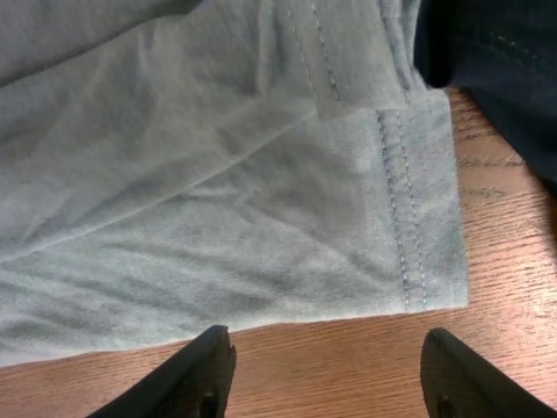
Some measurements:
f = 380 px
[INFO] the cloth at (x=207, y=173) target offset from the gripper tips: Left 4.2 centimetres, up 2.7 centimetres and forward 5.3 centimetres
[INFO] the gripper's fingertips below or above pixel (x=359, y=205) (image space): Below
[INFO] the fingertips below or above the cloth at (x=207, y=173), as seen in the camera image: Below
